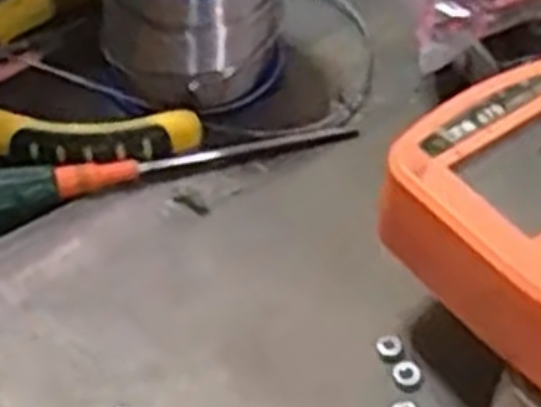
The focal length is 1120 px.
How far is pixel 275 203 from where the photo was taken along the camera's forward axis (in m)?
0.357

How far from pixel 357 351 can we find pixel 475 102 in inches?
3.06

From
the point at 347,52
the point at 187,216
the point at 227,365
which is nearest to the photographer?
the point at 227,365

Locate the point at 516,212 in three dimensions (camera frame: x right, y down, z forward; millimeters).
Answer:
(59, 2, 276)

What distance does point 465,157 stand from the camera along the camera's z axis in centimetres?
28.5

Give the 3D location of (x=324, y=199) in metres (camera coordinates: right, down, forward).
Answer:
(0.017, -0.001, 0.359)

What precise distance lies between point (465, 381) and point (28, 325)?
0.412 feet

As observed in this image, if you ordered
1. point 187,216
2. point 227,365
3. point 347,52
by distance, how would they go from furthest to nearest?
point 347,52 > point 187,216 > point 227,365

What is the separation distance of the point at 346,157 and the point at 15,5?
13.0 cm

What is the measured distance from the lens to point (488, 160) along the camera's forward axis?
28.6 cm

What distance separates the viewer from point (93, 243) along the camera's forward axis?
1.119 ft

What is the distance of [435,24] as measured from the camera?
1.074 feet

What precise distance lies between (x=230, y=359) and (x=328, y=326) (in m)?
0.031

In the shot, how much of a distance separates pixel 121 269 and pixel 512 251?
123 millimetres

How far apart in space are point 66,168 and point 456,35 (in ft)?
0.406

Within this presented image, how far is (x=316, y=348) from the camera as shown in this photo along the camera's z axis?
32.3cm

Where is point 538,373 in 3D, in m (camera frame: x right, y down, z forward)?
(0.063, 0.041, 0.273)

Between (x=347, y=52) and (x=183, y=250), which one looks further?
(x=347, y=52)

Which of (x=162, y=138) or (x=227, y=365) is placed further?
(x=162, y=138)

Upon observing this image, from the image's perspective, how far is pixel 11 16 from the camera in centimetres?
39.3

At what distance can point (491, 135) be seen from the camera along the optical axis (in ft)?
0.955

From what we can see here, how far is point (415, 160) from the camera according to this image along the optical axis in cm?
28.2
